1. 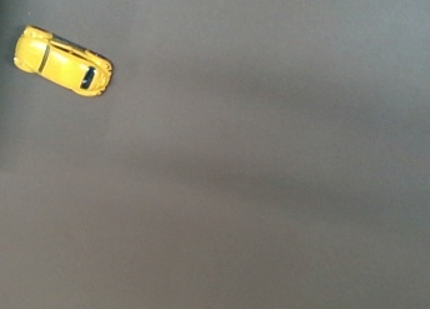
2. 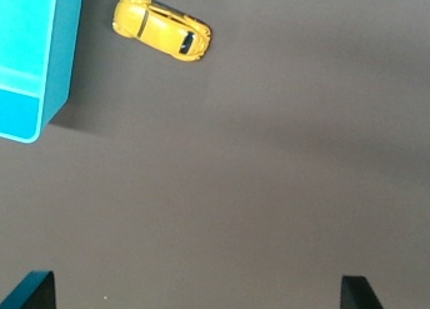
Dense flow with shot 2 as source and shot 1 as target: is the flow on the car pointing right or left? Left
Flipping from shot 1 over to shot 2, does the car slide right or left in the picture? Right
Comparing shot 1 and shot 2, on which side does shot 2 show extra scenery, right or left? Left
